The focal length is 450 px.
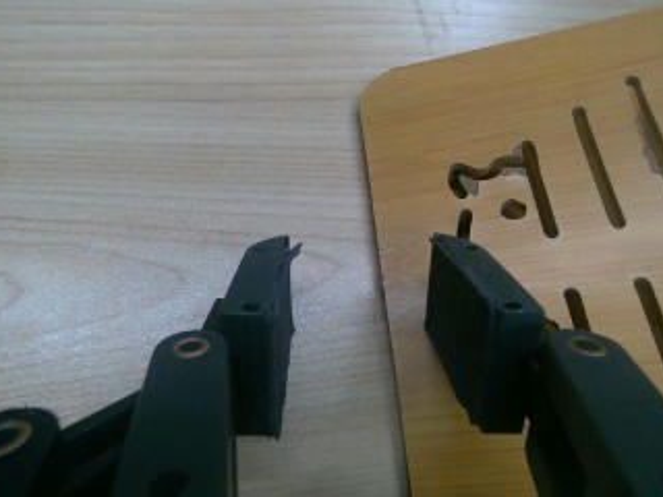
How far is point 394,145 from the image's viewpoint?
0.12 m

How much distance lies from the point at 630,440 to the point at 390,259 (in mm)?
62

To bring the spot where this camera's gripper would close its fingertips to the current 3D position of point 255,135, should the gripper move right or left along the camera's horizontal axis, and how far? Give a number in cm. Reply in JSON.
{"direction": "left", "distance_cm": 2.8}

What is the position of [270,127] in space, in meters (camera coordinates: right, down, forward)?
(-0.018, -0.036, 0.134)

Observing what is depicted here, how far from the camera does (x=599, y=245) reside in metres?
0.10

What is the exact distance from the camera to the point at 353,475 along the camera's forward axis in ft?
0.33

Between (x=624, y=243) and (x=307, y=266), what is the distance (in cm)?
7.3

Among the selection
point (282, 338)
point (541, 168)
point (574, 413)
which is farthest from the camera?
point (541, 168)

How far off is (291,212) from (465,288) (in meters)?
0.06

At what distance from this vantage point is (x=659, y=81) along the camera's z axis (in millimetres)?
110

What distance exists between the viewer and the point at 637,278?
9.6 cm

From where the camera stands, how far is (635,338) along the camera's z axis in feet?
0.30

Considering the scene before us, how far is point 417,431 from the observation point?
0.10 m

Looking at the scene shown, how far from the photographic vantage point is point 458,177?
111 mm

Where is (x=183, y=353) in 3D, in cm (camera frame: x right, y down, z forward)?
(-2.2, 1.6, 6.7)

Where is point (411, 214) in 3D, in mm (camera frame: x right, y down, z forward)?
(19, -8, 106)

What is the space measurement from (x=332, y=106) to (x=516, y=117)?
56 millimetres

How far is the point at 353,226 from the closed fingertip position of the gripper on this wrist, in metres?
0.02

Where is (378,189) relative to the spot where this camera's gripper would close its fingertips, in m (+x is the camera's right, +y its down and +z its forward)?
(0.006, -0.022, 0.000)

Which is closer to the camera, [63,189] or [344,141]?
[63,189]

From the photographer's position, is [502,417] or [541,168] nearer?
[502,417]

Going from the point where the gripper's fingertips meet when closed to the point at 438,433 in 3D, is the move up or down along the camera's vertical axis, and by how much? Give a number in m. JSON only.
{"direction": "down", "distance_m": 0.034}

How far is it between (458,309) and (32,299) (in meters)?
0.09

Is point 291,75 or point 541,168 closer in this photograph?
point 541,168

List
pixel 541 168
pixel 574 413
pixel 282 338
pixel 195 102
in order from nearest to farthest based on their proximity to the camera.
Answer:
1. pixel 574 413
2. pixel 282 338
3. pixel 541 168
4. pixel 195 102

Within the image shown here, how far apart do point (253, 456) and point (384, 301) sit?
4.9cm

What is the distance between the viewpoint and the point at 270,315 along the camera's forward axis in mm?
73
